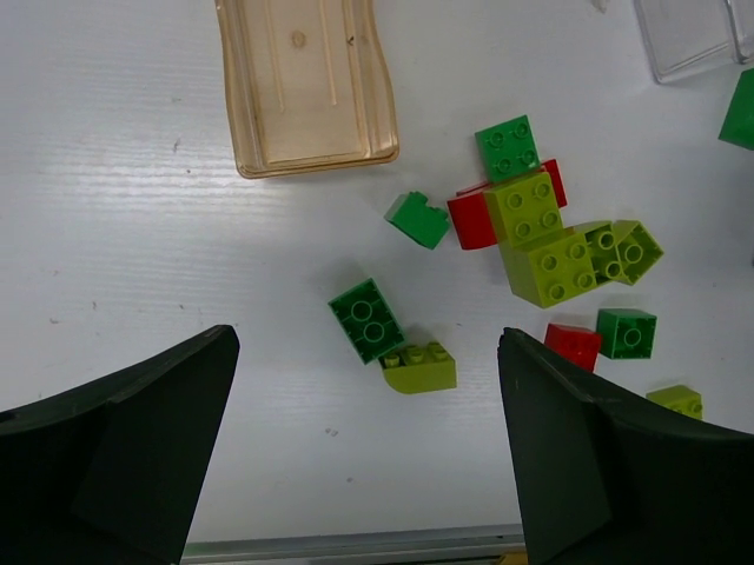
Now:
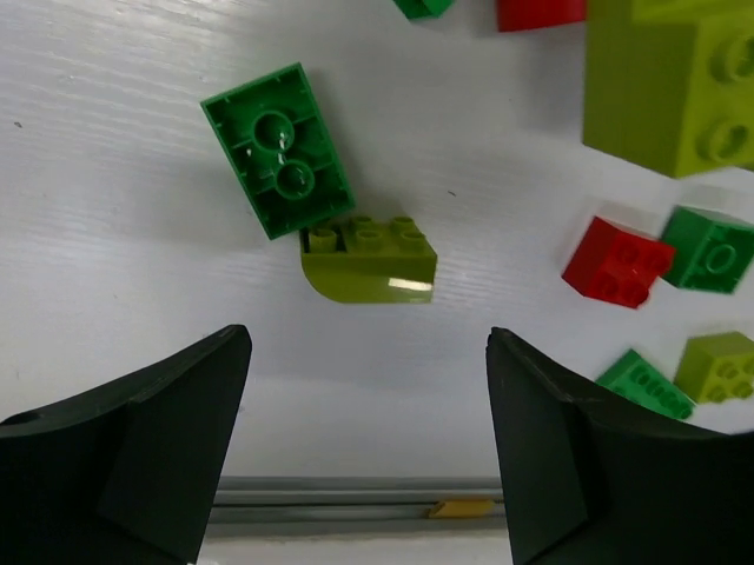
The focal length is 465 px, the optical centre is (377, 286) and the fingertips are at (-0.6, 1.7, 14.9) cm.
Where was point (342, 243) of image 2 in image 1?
[402, 361]
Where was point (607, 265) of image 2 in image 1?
[561, 352]
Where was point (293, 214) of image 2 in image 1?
[375, 350]
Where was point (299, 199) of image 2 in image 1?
[377, 341]
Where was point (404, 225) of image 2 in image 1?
[434, 346]
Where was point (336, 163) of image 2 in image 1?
[394, 320]
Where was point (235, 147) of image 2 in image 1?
[344, 320]
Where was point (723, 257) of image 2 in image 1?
[635, 336]
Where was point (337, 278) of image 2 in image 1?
[402, 380]
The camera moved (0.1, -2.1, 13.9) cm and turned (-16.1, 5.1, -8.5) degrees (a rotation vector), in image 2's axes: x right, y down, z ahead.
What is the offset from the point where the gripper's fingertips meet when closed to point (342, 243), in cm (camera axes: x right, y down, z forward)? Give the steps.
In image 1: (402, 361)
Lens distortion: small
Corrected for the turn = (402, 361) rotated by (16.1, -5.1, 8.5) degrees = (359, 230)
Disparity in x = 359 − 342 = 17 px
Pixels from centre = 359 − 377 = -18 px
Depth = (focal length × move right − pixels from centre × move ahead) ÷ disparity = (465 × 0.1 − (-18) × 13.9) ÷ 17 = (46.5 − (-250.2)) ÷ 17 = 296.7 ÷ 17 = 17.5 cm
Right of the camera = (x − centre x) × depth ÷ focal length = (342 − 377) × 17.5 ÷ 465 = -1.3 cm
Down from the camera = (y − centre y) × depth ÷ focal length = (243 − 286) × 17.5 ÷ 465 = -1.6 cm
Offset = (right, down, depth) − fingertips = (-1.3, -1.6, 17.5) − (-0.6, 1.7, 14.9) = (-0.7, -3.3, 2.6) cm
Would closing now pinch that exact spot? no
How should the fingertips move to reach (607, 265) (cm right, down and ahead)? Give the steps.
In image 1: (561, 352)
Lens distortion: small
Corrected for the turn = (561, 352) rotated by (16.1, -5.1, 8.5) degrees = (512, 243)
Disparity in x = 512 − 607 = -95 px
Pixels from centre = 512 − 377 = 135 px
Depth = (focal length × move right − pixels from centre × move ahead) ÷ disparity = (465 × 0.1 − 135 × 13.9) ÷ (-95) = (46.5 − 1876.5) ÷ (-95) = -1830 ÷ (-95) = 19.3 cm
Right of the camera ≈ 9.7 cm
Down from the camera ≈ -0.9 cm
Offset = (right, down, depth) − fingertips = (9.7, -0.9, 19.3) − (-0.6, 1.7, 14.9) = (10.3, -2.6, 4.4) cm
Would closing now pinch that exact spot? no
